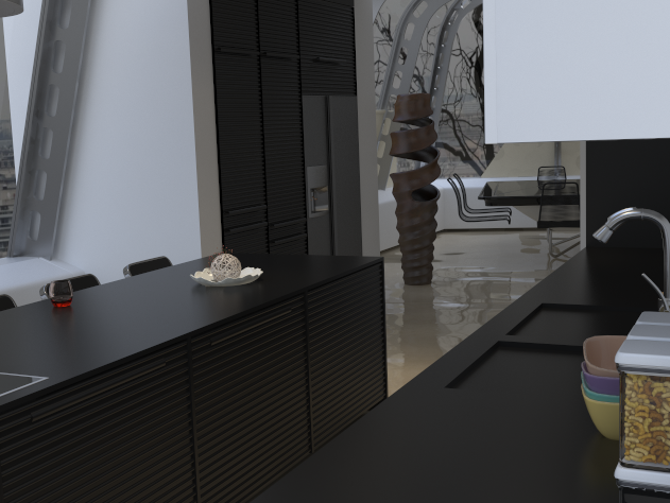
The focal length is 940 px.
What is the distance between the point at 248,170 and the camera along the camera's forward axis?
6542 mm

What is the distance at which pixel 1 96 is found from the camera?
6.03 m

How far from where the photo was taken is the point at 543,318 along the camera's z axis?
3.42 meters

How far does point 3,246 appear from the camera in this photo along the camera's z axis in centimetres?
648

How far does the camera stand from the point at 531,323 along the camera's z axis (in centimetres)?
335

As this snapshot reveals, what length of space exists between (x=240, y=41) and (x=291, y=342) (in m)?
2.99

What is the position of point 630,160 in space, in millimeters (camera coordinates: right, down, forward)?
(1535, -473, 4970)

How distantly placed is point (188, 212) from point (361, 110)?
2.69m

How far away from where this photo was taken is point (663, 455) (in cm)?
155

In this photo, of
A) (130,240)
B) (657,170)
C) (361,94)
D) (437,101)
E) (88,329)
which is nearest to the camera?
(88,329)

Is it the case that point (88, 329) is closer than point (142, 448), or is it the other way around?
point (142, 448)

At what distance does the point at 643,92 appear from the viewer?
136 centimetres

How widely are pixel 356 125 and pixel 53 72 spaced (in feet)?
9.13

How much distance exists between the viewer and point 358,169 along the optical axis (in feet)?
26.8

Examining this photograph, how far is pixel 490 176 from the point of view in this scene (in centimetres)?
1361

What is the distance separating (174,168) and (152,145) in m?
0.22

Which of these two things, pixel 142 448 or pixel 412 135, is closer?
pixel 142 448

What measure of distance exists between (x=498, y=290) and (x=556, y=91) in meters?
7.41

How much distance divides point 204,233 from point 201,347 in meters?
2.73

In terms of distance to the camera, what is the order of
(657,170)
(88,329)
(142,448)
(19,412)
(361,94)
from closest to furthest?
(19,412), (142,448), (88,329), (657,170), (361,94)

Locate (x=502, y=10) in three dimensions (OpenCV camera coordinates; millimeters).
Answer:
(251, -363, 1425)

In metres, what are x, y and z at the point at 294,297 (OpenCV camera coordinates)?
(-0.18, 0.20, 4.08)

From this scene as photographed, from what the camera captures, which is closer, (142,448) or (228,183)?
(142,448)
